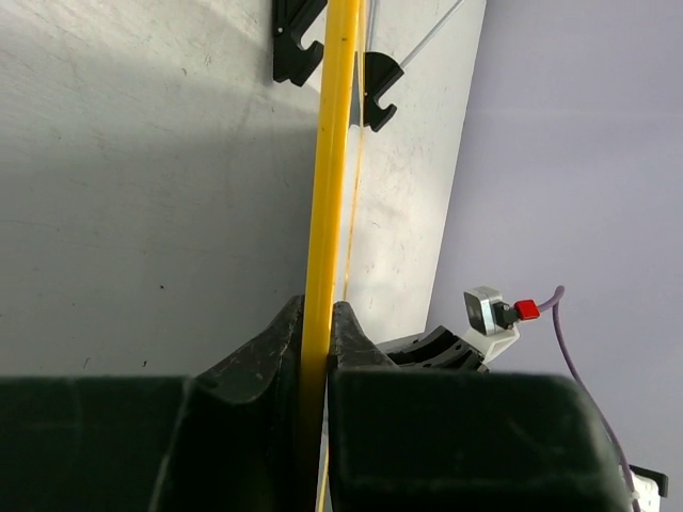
<question>Can you see whether the surface at [458, 137] or the surface at [280, 347] is farther from the camera?</question>
<answer>surface at [458, 137]</answer>
<question>Can you see whether the surface at [223, 316] or the surface at [388, 53] is farther from the camera?</question>
<answer>surface at [388, 53]</answer>
<question>Can you see whether the surface at [80, 341] or the surface at [20, 113] is farther from the camera?</question>
<answer>surface at [80, 341]</answer>
